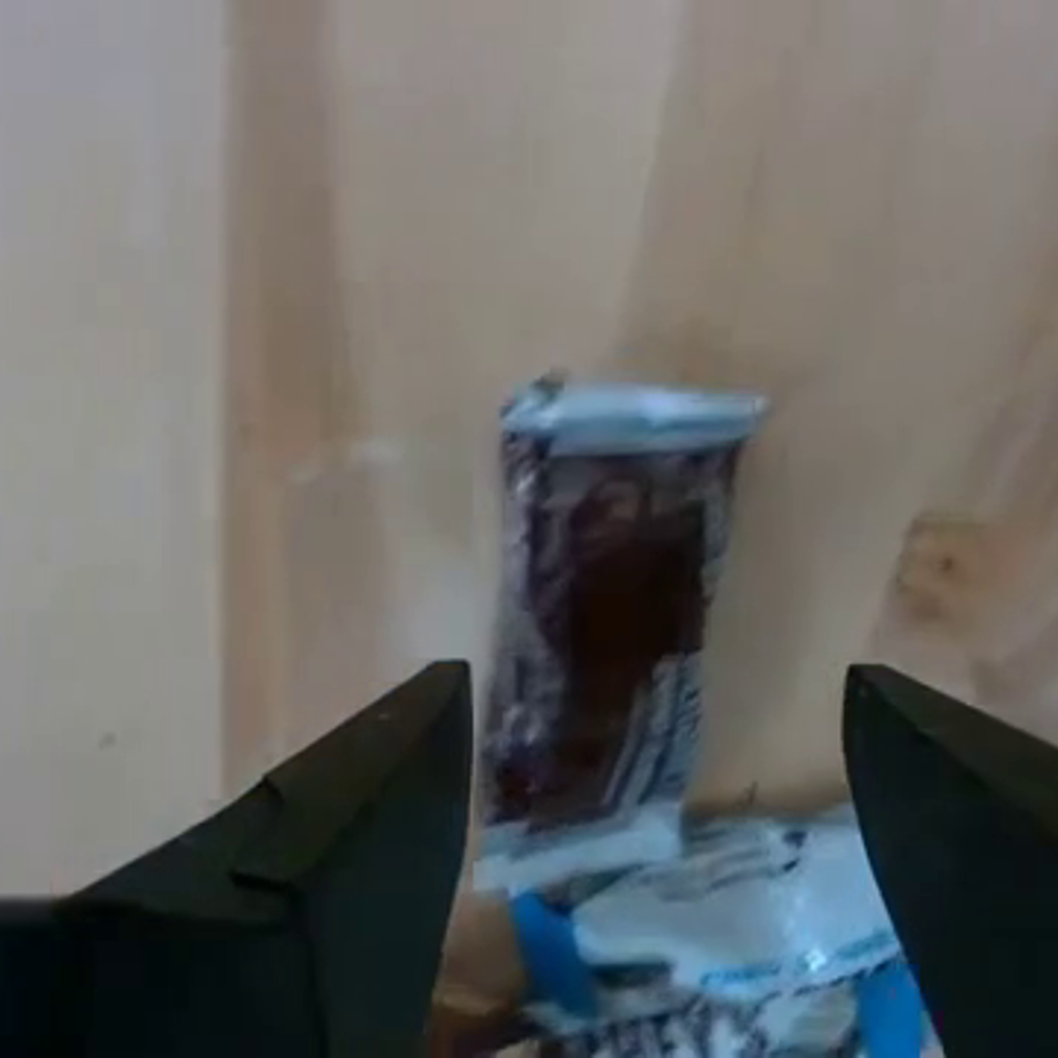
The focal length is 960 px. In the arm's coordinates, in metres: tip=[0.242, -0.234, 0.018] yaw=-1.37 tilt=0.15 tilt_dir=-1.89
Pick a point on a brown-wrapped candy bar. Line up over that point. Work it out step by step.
Brown-wrapped candy bar: at (615, 451)
Going straight down, the gripper lands at: (641, 643)
Error right in the image: about -0.004 m
Error up in the image: about 0.026 m
Image right, in the arm's axes = (cos(yaw), sin(yaw)) = (cos(-1.37), sin(-1.37)) = (0.199, -0.980)
Image up, in the arm's axes = (-sin(yaw), cos(yaw)) = (0.980, 0.199)
Move = error right * image right + error up * image up = -0.004 * (0.199, -0.980) + 0.026 * (0.980, 0.199) = (0.025, 0.009) m
Target = tip + move = (0.242, -0.234) + (0.025, 0.009) = (0.267, -0.225) m
Distance to move = sqrt(0.025^2 + 0.009^2) = 0.027 m
Already lined up (within 0.02 m)? 0.027 >= 0.02, so no
